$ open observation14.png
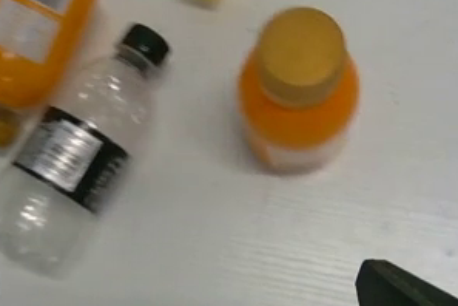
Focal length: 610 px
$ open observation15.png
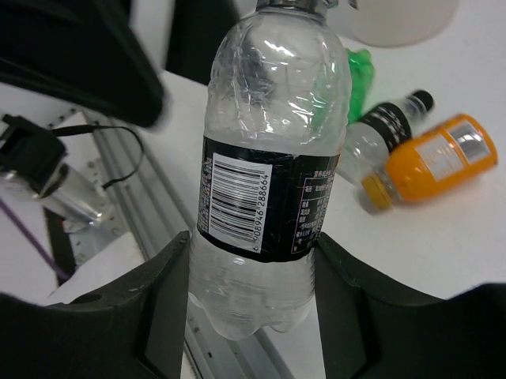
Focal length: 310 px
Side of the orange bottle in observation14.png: left.
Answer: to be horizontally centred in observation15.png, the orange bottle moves left.
